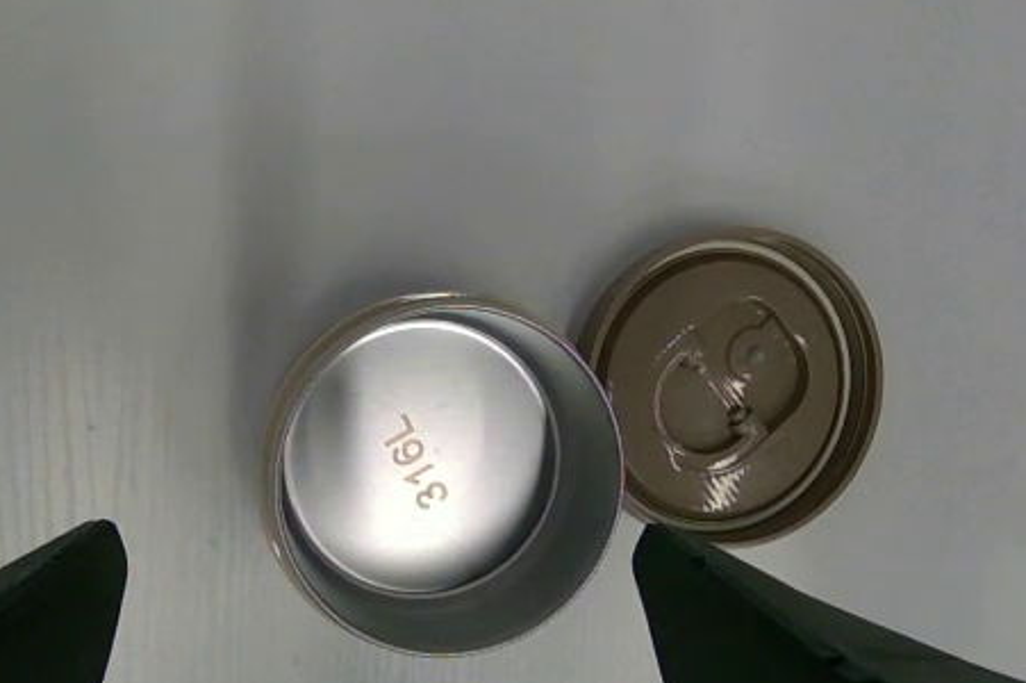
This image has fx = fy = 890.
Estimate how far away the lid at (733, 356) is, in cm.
33.5
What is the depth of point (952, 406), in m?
0.353
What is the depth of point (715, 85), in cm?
32.1
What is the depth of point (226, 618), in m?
0.315
